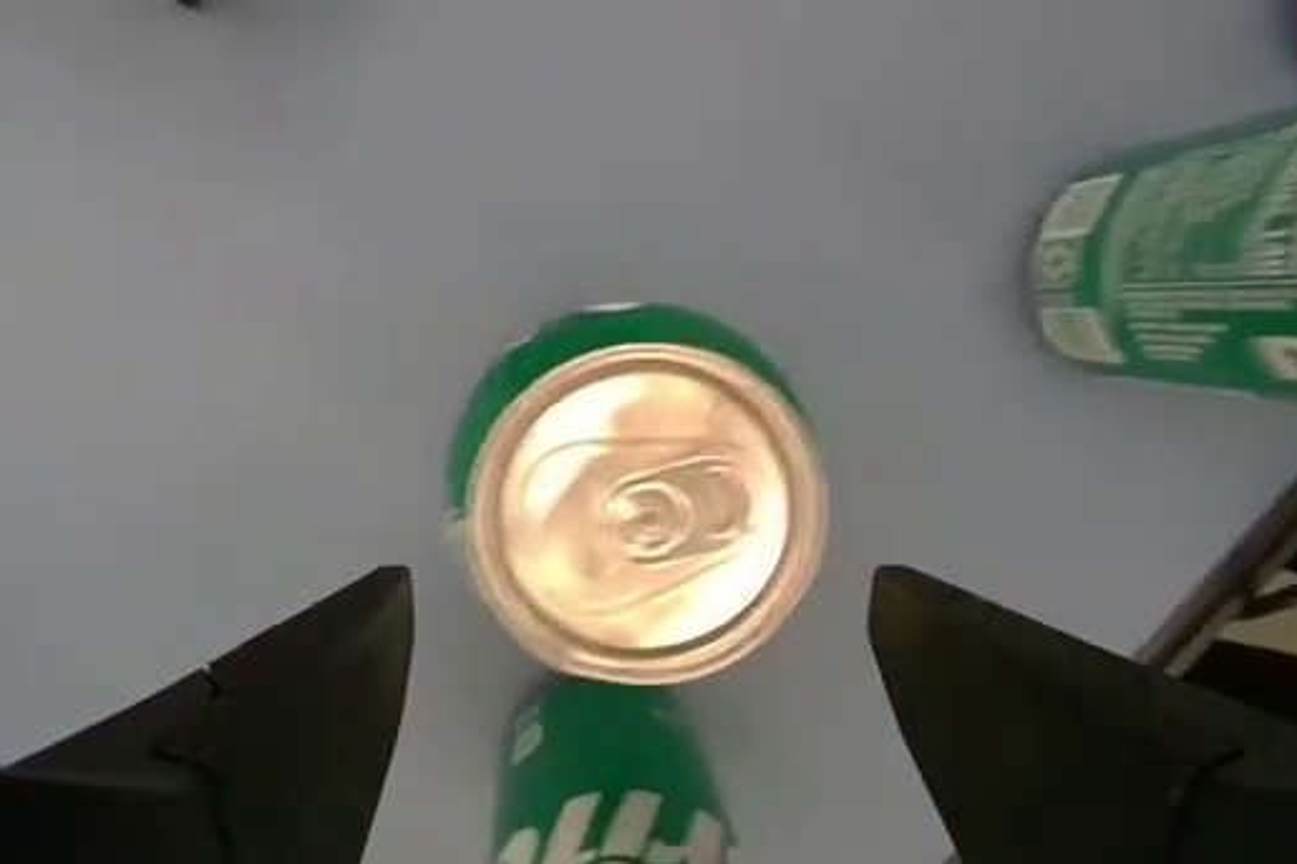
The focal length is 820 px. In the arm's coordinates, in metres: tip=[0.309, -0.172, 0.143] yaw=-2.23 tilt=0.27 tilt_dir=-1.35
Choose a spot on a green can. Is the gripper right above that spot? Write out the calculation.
Green can: pixel (635, 492)
Where the gripper would land: (628, 587)
Offset right in the image ≈ 0.001 m
Offset up in the image ≈ 0.013 m
Image right, in the arm's axes = (cos(yaw), sin(yaw)) = (cos(-2.23), sin(-2.23)) = (-0.612, -0.790)
Image up, in the arm's axes = (-sin(yaw), cos(yaw)) = (0.790, -0.612)
Move = offset right × image right + offset up × image up = 0.001 × (-0.612, -0.790) + 0.013 × (0.790, -0.612) = (0.010, -0.009) m
Target = tip + move = (0.309, -0.172) + (0.010, -0.009) = (0.319, -0.181) m
Distance to move = √(0.010² + (-0.009)²) = 0.013 m
Lined up (within 0.02 m)? 0.013 < 0.02, so yes
